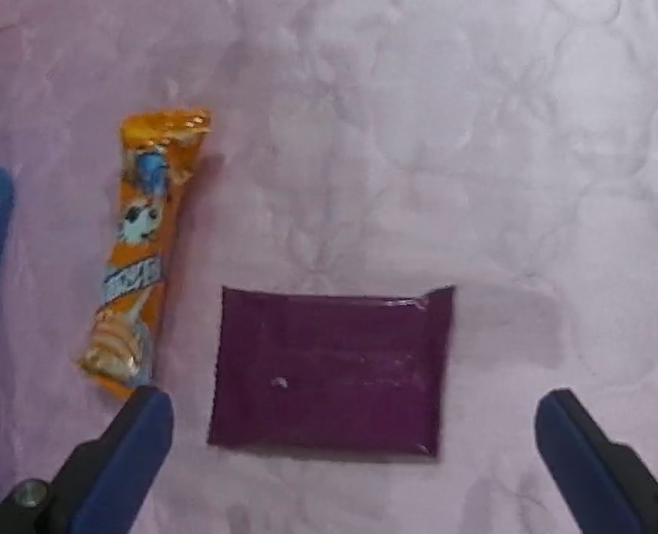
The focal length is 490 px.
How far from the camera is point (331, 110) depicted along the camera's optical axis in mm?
150

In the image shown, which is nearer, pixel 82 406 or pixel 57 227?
pixel 82 406

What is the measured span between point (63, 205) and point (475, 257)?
0.149m

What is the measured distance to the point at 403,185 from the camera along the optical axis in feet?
0.462

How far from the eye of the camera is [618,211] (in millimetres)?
126

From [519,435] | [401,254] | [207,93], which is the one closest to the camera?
[519,435]

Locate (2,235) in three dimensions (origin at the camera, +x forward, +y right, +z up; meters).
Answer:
(0.170, -0.138, 0.013)

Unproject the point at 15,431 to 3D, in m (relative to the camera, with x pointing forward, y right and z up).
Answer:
(0.140, -0.114, -0.059)

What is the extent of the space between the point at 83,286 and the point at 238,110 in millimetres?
82

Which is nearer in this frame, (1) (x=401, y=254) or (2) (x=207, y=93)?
(1) (x=401, y=254)

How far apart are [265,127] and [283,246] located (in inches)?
1.66

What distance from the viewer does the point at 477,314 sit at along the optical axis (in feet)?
0.420

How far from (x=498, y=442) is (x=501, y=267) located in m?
0.049

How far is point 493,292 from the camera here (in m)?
0.129

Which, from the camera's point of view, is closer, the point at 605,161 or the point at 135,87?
the point at 605,161

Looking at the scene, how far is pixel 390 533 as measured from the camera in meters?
0.115

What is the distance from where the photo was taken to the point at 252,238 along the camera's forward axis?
0.485ft

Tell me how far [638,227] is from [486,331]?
0.058 m

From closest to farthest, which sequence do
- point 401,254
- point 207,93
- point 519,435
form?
point 519,435 → point 401,254 → point 207,93

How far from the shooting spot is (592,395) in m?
0.116

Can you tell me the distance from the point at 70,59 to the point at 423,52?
153 millimetres

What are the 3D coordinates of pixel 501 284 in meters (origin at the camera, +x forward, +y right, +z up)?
(0.129, 0.048, -0.005)

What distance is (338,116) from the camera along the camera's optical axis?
0.488 ft
